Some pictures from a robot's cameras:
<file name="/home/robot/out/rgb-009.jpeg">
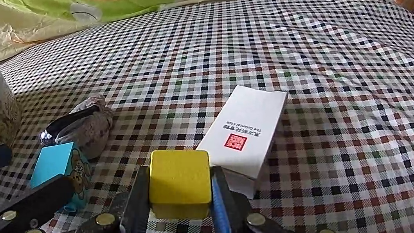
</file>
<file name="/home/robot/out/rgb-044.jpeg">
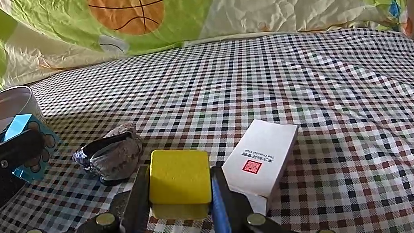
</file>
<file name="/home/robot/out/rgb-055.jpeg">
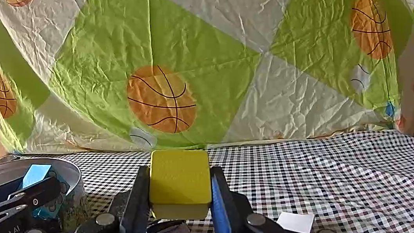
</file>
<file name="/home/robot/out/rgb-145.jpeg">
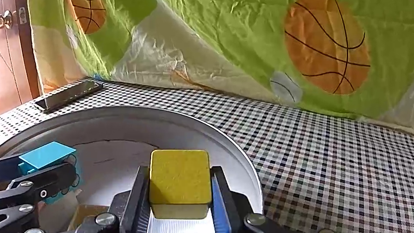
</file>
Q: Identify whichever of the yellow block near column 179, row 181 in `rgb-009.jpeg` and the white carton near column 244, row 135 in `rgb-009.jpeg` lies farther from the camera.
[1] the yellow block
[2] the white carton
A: [2] the white carton
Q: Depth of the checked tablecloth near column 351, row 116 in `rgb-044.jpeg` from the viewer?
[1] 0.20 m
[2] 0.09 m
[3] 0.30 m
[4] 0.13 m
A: [1] 0.20 m
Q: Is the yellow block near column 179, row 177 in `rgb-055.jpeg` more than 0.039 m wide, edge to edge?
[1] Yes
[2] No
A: [2] No
